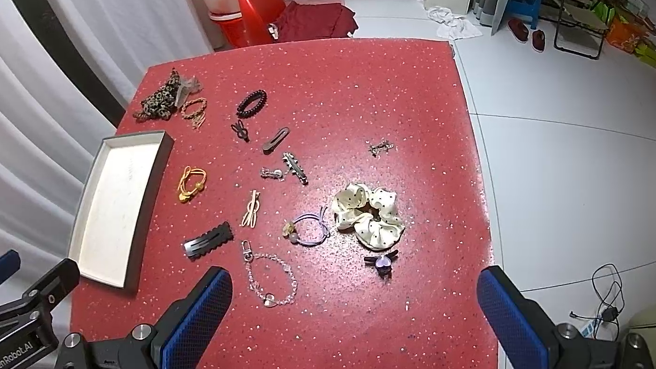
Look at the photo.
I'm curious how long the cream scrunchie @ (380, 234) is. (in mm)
98mm.
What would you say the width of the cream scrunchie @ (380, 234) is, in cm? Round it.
7cm.
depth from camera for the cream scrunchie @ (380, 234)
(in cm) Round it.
37cm.
